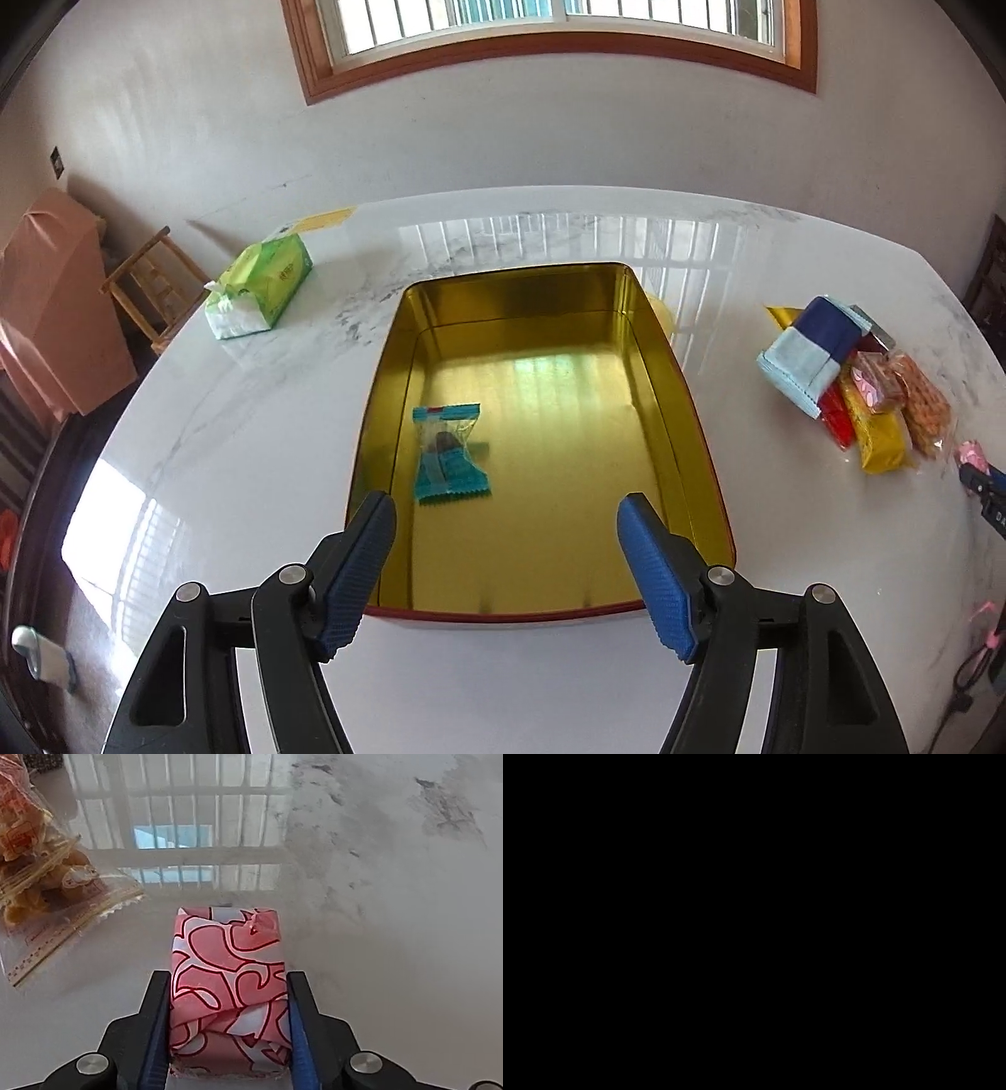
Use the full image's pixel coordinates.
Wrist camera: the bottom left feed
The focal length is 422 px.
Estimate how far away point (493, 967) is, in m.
0.137
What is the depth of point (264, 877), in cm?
16.2
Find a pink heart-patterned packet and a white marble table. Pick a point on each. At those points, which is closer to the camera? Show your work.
Pink heart-patterned packet: at (227, 983), depth ≈ 10.7 cm
White marble table: at (436, 891), depth ≈ 16.0 cm
Compare the depths: 10.7 < 16.0
Closer: pink heart-patterned packet
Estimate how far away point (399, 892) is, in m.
0.159
